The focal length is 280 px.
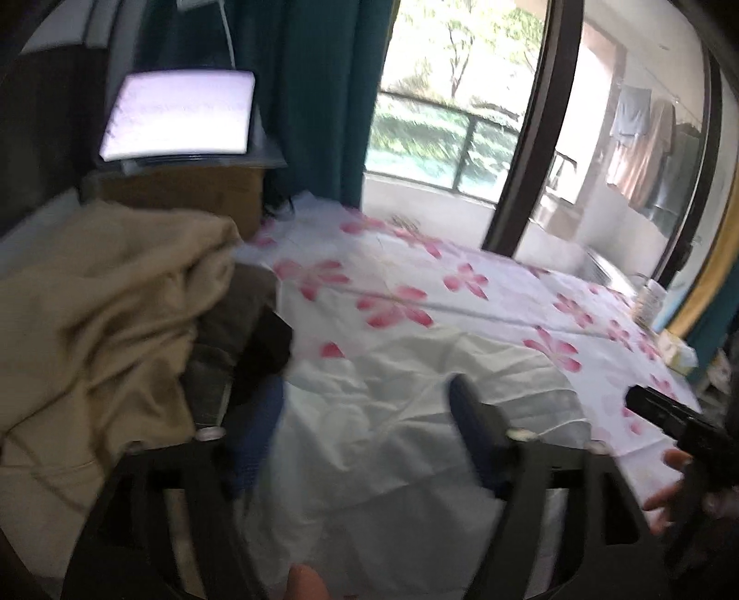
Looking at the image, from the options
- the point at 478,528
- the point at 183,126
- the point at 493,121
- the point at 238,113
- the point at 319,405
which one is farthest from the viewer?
the point at 493,121

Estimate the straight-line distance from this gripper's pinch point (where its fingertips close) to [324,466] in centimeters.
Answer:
6.1

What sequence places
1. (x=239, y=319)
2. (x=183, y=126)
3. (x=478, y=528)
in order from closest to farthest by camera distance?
(x=478, y=528) → (x=239, y=319) → (x=183, y=126)

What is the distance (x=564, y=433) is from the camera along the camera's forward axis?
0.469 ft

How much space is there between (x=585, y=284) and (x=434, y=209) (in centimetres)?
145.8

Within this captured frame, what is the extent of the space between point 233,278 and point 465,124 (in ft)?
6.52

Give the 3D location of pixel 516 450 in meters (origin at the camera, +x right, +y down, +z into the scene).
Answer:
(0.040, 0.040, 0.062)

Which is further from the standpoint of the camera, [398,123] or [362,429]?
[398,123]

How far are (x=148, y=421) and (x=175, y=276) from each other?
10.1 centimetres

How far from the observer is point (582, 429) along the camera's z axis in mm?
149

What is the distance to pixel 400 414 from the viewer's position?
16.5 centimetres

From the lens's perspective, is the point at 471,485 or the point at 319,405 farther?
the point at 319,405

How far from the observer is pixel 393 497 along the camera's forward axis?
130 mm

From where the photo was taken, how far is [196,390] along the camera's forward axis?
0.15 meters

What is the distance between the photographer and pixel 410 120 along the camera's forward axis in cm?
161.9

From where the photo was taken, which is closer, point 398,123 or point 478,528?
point 478,528

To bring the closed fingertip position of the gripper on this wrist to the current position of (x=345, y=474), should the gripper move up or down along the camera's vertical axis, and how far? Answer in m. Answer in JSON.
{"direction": "down", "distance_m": 0.059}

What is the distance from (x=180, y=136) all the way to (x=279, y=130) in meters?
0.19

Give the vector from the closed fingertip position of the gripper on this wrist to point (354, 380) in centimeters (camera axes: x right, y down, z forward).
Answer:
(-0.9, 2.2, 7.3)

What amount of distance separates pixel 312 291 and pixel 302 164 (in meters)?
0.26

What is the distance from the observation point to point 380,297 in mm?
371

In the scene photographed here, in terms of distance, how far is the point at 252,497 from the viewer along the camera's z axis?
0.12 m

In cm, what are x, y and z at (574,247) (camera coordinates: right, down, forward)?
(175.8, -46.4, 191.4)

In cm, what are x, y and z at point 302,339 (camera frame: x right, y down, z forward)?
(-6.6, 3.8, 28.8)

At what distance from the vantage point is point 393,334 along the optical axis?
1.057 ft

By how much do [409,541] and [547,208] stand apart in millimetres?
2370

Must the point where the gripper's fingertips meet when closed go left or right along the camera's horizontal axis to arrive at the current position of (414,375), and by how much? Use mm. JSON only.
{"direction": "right", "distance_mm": 33}
